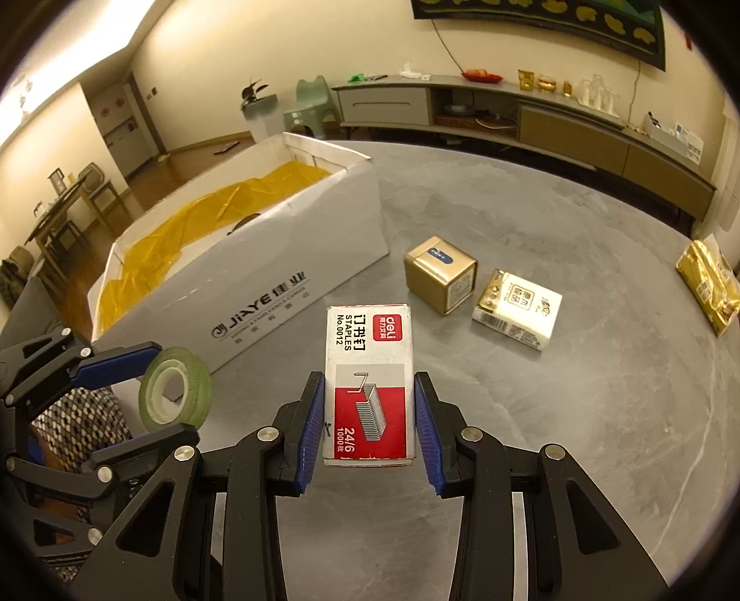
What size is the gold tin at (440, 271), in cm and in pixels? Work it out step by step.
Real span ≈ 6.2 cm
Edges: (419, 298), (460, 248)
Apparent span = √((460 - 419)² + (298 - 248)²) = 65 px
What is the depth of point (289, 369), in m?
0.26
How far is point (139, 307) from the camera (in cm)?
17.4
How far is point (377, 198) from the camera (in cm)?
26.8
